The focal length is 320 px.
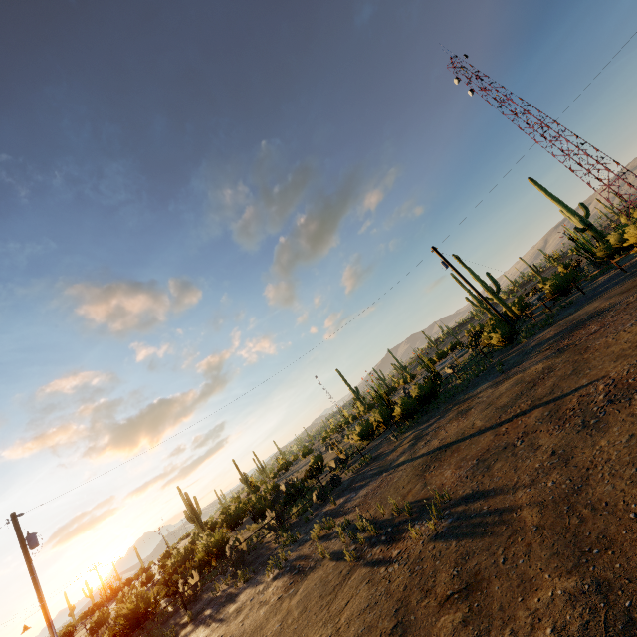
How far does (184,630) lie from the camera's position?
11789 millimetres

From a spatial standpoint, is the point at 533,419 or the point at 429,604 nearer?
the point at 429,604

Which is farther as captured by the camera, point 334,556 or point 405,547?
point 334,556

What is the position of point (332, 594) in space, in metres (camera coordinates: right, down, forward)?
(0.30, 5.80, 6.69)

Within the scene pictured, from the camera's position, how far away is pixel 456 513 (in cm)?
621

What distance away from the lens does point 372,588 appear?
585cm

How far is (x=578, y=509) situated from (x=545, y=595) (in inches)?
53.9

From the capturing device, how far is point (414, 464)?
11.1 m

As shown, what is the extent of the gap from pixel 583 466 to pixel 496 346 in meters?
18.7

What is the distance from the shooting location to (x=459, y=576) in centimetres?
459

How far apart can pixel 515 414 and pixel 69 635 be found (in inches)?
3040

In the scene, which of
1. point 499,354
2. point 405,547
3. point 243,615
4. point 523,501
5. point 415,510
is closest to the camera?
point 523,501

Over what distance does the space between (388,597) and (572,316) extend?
16703mm

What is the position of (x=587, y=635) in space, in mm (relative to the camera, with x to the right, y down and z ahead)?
(2363, 2782, 2795)

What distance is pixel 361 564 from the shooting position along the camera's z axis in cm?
707

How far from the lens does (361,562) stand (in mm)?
7176

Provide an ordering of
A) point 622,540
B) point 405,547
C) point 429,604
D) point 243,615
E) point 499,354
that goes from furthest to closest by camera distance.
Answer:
1. point 499,354
2. point 243,615
3. point 405,547
4. point 429,604
5. point 622,540

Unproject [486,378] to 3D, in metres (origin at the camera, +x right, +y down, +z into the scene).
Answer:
(8.57, 3.08, 16.28)

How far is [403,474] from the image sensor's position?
10945 mm

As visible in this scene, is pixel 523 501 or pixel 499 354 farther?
pixel 499 354

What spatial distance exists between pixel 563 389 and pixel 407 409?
39.8ft

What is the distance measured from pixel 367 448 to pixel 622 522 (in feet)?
64.3

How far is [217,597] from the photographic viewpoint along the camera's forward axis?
12.9 m
